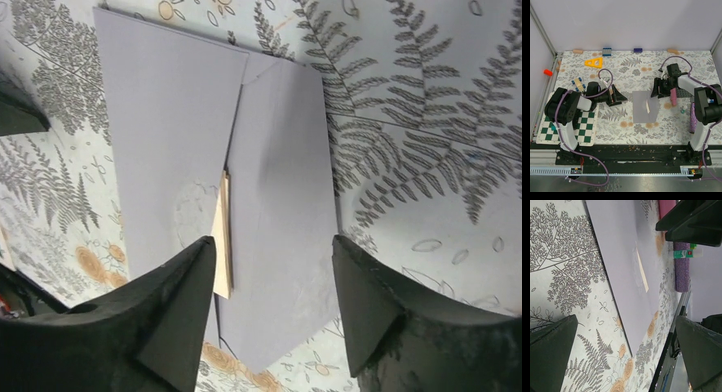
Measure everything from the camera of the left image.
Along the viewing direction, how far away is pixel <189, 237>? Answer: 0.231m
How far is the letter near <223, 237> from me, looking through this camera? Answer: 0.209m
How far off is pixel <348, 97> from the letter near <223, 237>? Answer: 0.111m
What distance is pixel <287, 184> from the camera at? Answer: 0.171m
From where this photo was taken, how far away is pixel <451, 107>? Answer: 0.119m
How far into the scene is pixel <348, 97>, counting from the camera? Answer: 0.137m
